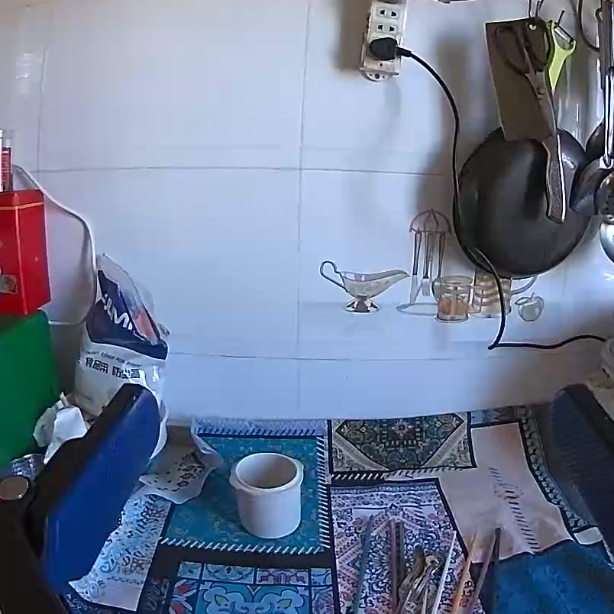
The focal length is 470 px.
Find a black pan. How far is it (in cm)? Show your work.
Location: (499, 209)
Edge pixels: (461, 238), (544, 185)
Size in pixels = √((544 - 461)² + (238 - 185)²) = 98 px
True size ≈ 14.2 cm
Depth = focal length · true size / size in pixels = 470 · 14.2 / 98 = 68.1 cm
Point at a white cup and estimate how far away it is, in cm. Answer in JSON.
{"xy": [266, 475], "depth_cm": 57.9}
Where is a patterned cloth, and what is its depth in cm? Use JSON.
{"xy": [207, 523], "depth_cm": 54.9}
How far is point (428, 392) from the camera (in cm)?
76.2
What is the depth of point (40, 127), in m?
0.616
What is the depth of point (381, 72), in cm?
63.7
